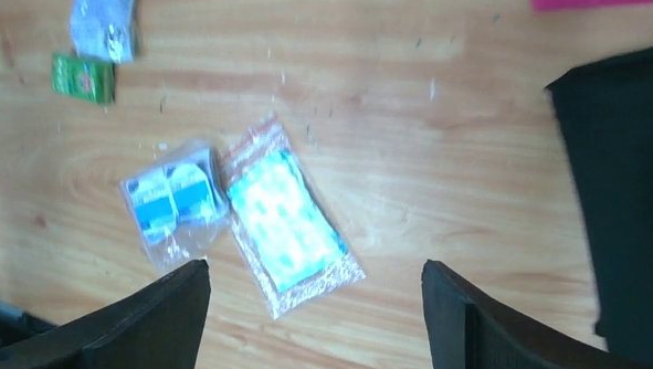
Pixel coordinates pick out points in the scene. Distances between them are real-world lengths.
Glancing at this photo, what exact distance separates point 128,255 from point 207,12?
0.23 m

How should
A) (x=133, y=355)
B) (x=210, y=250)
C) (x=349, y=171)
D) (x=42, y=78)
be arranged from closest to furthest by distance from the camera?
(x=133, y=355), (x=349, y=171), (x=210, y=250), (x=42, y=78)

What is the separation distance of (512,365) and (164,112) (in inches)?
14.41

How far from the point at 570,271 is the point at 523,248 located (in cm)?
2.9

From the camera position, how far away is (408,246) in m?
0.31

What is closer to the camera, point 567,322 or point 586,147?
point 586,147

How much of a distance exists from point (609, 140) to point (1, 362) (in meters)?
0.26

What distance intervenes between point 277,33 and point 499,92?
0.504ft

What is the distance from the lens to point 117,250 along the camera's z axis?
0.44m

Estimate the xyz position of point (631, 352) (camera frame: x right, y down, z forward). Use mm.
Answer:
(166, 91, 249)

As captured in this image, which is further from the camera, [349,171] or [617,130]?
[349,171]

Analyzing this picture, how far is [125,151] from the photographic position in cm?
41.7

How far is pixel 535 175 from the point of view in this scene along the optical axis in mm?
272

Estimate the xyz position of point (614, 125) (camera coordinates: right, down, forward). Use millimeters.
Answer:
(145, -30, 236)

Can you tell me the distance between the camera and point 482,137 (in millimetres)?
282

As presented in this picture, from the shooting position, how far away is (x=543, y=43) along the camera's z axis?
26.0cm

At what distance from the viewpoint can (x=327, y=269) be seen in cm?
34.0

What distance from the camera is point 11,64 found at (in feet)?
1.53

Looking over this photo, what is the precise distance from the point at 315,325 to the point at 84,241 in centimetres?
25.7

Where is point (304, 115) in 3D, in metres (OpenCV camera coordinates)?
(-0.015, -0.048, 0.333)

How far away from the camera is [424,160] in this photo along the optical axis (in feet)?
0.98

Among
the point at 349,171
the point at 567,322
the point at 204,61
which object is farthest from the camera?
the point at 204,61

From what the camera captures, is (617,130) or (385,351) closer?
(617,130)
